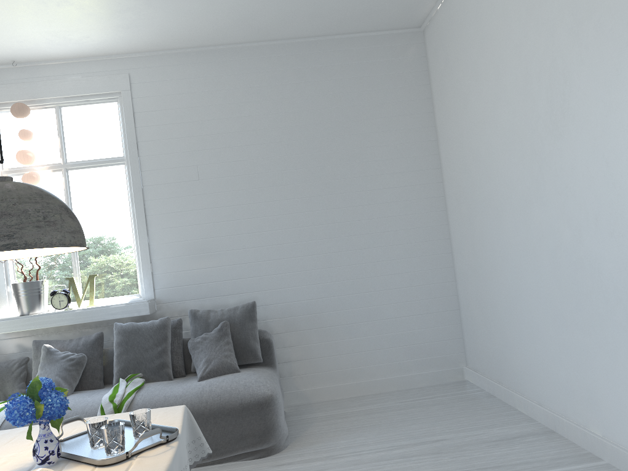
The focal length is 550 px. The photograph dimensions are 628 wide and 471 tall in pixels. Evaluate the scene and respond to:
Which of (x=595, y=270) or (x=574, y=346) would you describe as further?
(x=574, y=346)

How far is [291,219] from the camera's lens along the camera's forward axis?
554 cm

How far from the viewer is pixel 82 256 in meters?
5.43

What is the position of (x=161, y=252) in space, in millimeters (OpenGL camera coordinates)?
(-1517, -169, -5422)

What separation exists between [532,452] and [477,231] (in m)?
2.00

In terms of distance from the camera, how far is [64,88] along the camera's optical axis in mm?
5416

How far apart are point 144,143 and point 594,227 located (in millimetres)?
4130

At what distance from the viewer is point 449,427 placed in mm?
4197

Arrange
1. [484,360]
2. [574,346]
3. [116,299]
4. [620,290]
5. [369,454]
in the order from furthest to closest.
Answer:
[116,299] > [484,360] > [369,454] > [574,346] > [620,290]

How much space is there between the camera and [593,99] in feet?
9.95

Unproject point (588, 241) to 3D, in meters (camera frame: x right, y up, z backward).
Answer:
(1.62, -0.04, -3.22)

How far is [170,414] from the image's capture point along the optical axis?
2.80 m

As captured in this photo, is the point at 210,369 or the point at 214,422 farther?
the point at 210,369

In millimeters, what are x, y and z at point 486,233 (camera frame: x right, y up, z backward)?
(1488, 18, -4696)

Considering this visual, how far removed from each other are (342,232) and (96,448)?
360cm

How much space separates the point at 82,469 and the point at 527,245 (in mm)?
3209

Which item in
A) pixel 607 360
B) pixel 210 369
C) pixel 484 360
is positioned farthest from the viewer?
pixel 484 360

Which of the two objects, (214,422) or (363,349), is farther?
(363,349)

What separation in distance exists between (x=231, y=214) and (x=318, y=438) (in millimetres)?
2347

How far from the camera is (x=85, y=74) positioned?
5.45 meters

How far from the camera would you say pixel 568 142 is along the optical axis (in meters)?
3.32

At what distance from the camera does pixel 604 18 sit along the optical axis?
286 centimetres

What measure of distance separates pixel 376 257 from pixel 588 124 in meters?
2.79
